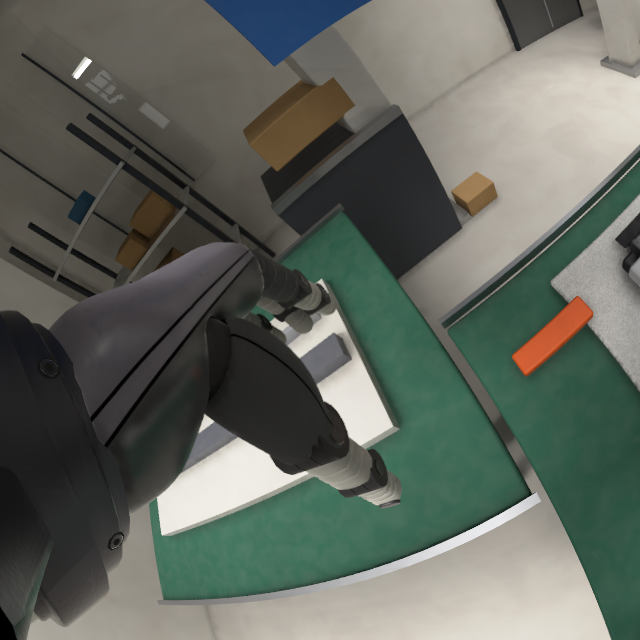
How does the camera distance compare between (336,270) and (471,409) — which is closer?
(471,409)

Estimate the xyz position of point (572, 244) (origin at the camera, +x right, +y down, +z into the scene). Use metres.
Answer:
(0.551, -0.165, 0.535)

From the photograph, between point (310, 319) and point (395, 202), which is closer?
point (310, 319)

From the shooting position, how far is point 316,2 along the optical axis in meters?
0.504

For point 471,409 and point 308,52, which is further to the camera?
point 308,52

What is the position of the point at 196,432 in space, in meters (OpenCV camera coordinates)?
(-0.028, 0.025, 0.065)

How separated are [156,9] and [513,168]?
2630mm

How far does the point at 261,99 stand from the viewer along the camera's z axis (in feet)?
6.603

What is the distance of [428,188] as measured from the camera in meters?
1.412

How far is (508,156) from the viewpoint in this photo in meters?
1.643

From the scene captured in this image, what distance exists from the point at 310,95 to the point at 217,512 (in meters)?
1.502

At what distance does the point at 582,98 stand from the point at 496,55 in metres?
1.175

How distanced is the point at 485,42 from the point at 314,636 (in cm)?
463.9

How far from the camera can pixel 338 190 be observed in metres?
1.300

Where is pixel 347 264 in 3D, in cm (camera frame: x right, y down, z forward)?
(8.5, -17.1, 97.7)

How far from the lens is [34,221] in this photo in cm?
193.6

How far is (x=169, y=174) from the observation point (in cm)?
191.6

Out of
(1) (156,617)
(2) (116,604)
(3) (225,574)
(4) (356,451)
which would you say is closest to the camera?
(4) (356,451)

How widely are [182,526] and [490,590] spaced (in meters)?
1.220

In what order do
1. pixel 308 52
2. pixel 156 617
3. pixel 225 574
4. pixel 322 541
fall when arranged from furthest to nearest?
pixel 156 617
pixel 308 52
pixel 225 574
pixel 322 541

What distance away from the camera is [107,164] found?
1.934 meters

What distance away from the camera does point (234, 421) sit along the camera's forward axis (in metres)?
0.078

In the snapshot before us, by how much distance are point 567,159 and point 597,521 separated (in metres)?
1.966
